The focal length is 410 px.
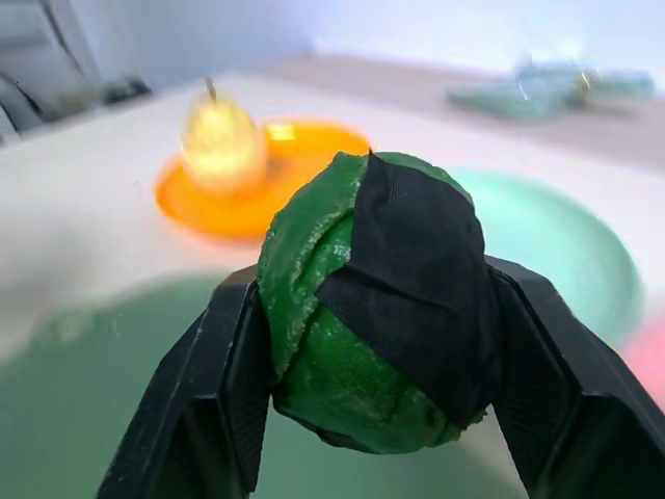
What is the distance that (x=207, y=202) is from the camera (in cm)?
35.5

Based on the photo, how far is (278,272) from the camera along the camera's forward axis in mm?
72

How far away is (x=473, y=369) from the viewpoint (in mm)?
67

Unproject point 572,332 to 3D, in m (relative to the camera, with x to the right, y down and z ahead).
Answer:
(0.038, 0.013, 0.064)

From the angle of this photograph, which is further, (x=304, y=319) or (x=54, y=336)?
(x=54, y=336)

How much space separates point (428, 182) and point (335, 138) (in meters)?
0.337

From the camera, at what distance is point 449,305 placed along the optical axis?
65mm

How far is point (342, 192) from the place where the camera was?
0.073 metres

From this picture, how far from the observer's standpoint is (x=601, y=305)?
0.205 metres

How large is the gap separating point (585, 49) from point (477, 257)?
53.8 centimetres

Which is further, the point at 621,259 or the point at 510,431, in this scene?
the point at 621,259

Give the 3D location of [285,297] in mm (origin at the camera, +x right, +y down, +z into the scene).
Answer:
(-7, 8, 70)

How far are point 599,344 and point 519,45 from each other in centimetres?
57.2

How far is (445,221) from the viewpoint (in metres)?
0.072

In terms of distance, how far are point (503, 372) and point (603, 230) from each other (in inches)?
8.53

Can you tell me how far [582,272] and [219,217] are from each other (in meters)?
0.254

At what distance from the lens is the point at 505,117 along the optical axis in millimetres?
443

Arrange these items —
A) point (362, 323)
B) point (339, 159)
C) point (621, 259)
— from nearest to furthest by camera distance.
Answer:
point (362, 323) < point (339, 159) < point (621, 259)

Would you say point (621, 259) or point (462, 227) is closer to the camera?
point (462, 227)

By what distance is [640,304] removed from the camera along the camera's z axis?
0.203 metres

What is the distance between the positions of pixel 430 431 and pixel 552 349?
0.93 inches

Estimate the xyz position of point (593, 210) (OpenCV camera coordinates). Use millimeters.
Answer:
(191, -28, 293)

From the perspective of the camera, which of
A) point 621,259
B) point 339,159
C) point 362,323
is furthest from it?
point 621,259
